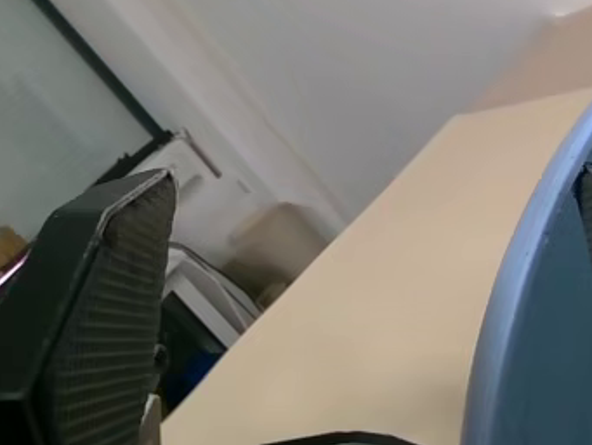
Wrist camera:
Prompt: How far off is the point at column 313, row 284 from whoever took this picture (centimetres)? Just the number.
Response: 71.9

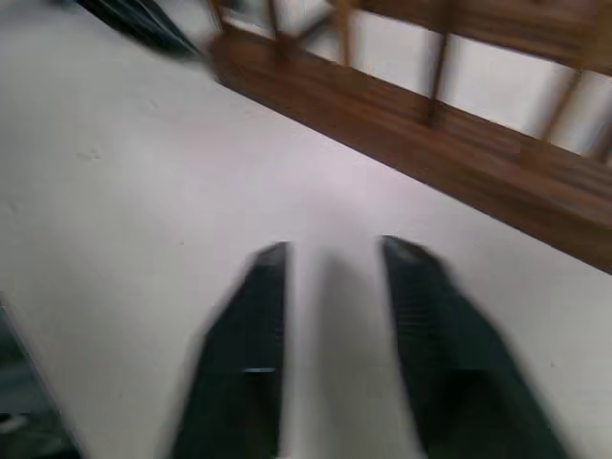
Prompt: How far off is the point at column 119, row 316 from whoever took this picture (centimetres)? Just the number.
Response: 13.6

